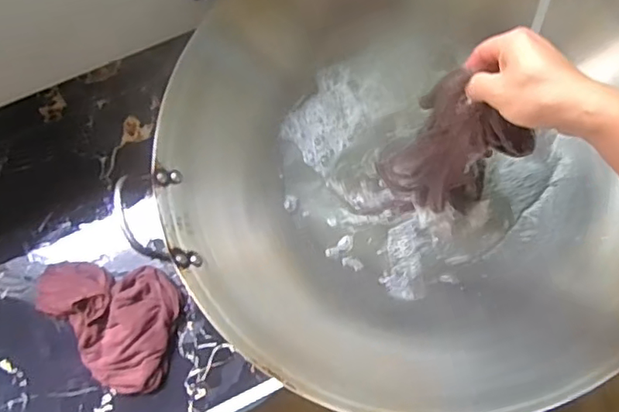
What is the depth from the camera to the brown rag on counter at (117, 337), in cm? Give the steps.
Edge pixels: (35, 306), (182, 306)
Physical size parallel to the image plane ≈ 17.7 cm
Size in pixels = 182 - 35 = 147 px
Focal length ≈ 540 px
Depth = focal length · physical size / size in pixels = 540 · 17.7 / 147 = 65.0 cm
